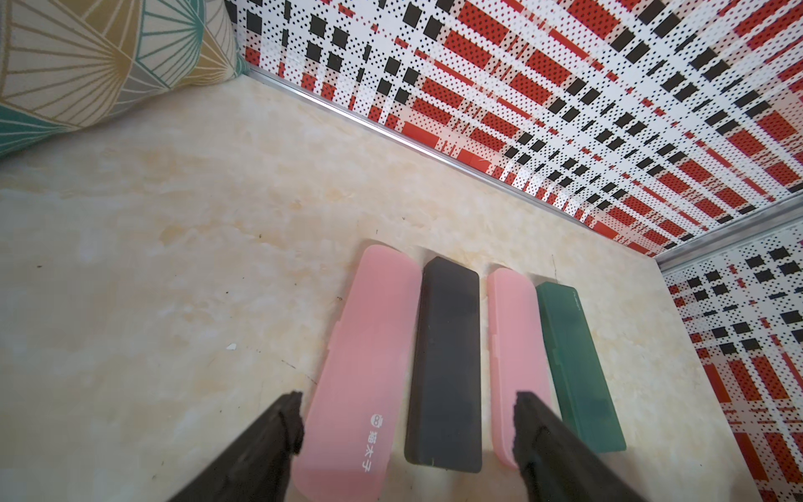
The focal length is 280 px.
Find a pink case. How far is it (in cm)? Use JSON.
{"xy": [349, 424], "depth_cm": 24.3}
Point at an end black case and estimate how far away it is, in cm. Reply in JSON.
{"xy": [444, 421], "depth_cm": 25.6}
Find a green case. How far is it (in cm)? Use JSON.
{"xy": [581, 388], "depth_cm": 35.0}
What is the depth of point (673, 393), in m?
0.459
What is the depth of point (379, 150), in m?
0.415
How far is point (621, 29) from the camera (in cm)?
35.4
